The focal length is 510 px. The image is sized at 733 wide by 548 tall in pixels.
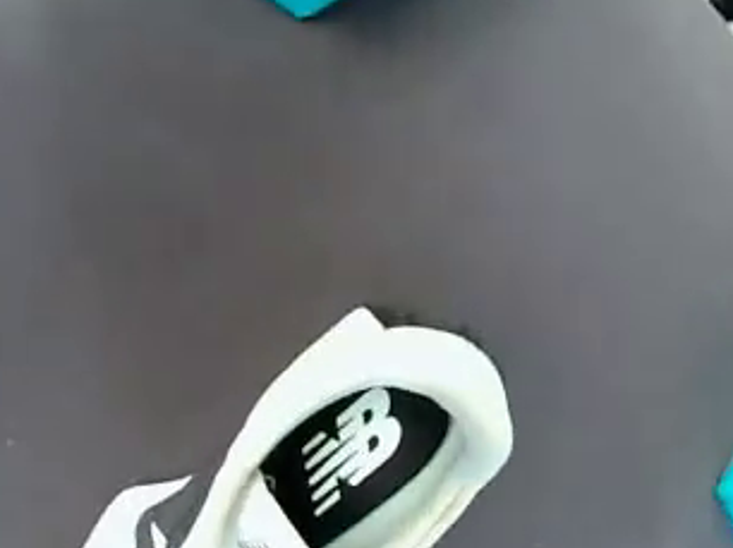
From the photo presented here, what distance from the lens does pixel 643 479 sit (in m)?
0.27

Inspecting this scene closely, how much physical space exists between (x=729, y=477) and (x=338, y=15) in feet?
1.32

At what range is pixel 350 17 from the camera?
0.921 feet

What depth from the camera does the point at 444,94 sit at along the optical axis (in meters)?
0.28

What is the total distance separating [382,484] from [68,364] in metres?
0.17

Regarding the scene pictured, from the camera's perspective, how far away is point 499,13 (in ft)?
0.97

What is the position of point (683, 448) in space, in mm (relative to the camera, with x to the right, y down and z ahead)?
(215, 106, 275)

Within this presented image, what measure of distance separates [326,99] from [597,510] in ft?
0.95

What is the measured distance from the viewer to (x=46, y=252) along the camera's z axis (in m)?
0.24

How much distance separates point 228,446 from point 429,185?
0.569 ft

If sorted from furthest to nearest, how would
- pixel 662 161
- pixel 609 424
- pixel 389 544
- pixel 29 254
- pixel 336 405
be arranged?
pixel 662 161 → pixel 609 424 → pixel 29 254 → pixel 336 405 → pixel 389 544

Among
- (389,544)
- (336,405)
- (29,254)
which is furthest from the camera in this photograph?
(29,254)

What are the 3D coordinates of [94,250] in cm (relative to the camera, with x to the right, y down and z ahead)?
(-14.4, -1.9, 24.3)

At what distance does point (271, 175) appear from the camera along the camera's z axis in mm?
261

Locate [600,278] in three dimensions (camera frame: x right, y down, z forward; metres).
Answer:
(0.138, -0.002, 0.280)

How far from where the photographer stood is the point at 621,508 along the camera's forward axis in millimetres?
263

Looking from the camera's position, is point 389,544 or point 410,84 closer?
point 389,544

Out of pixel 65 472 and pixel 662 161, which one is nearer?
pixel 65 472

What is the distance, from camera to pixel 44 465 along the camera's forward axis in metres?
0.22

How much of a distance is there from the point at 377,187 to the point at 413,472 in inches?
5.76

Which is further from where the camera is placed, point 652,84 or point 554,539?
point 652,84

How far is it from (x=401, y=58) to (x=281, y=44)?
69mm

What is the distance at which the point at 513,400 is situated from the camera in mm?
262
